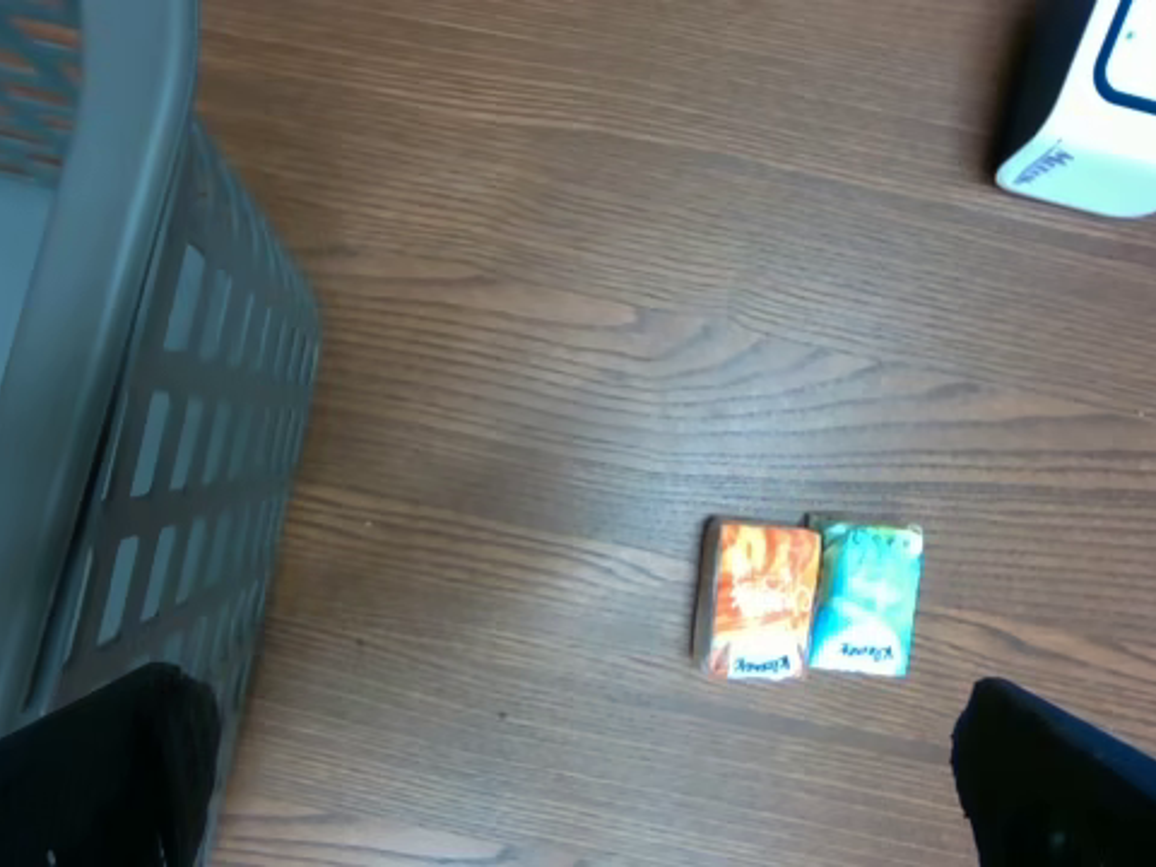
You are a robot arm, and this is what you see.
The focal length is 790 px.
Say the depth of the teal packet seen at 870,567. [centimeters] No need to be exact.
Its depth is about 38 cm.

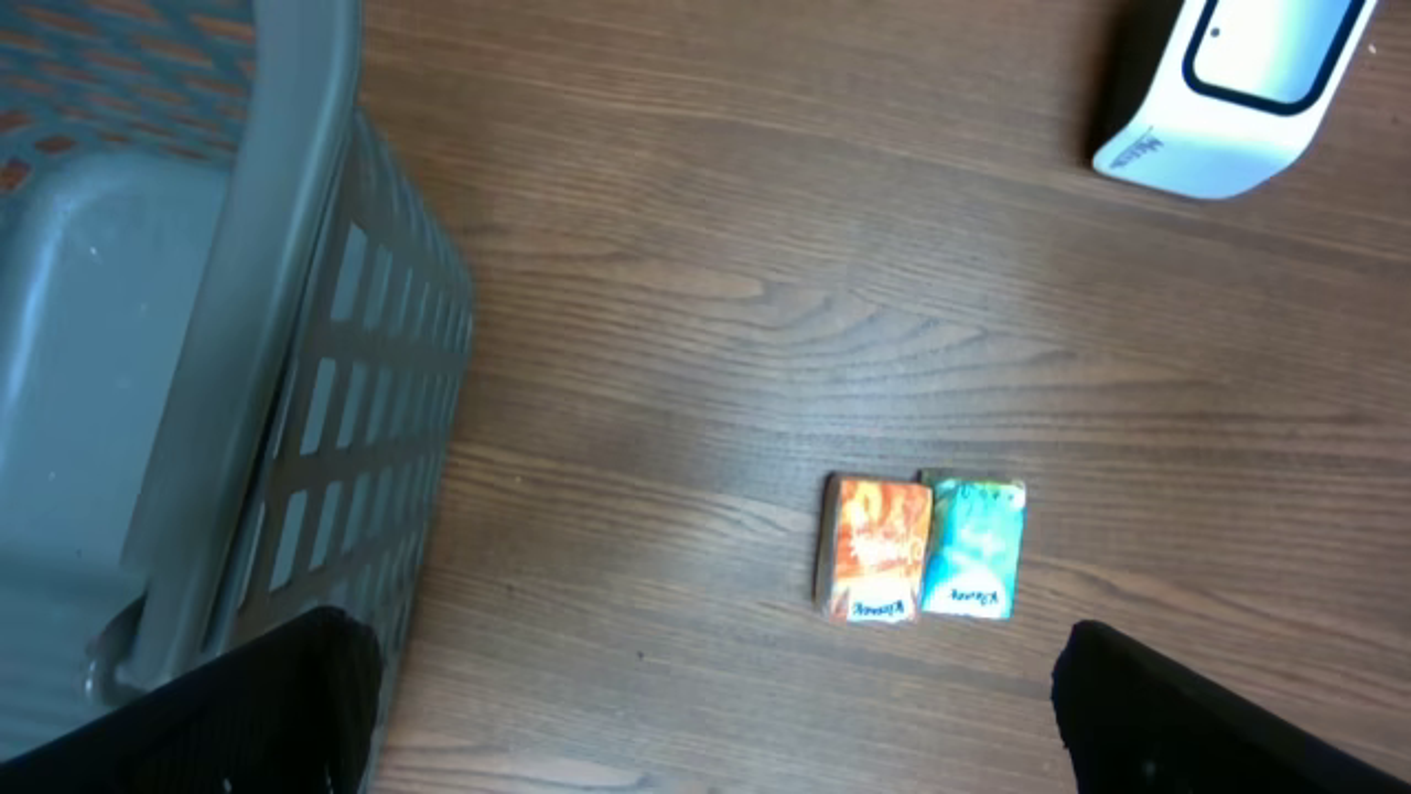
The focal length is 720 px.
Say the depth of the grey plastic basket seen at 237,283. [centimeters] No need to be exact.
Its depth is about 12 cm.

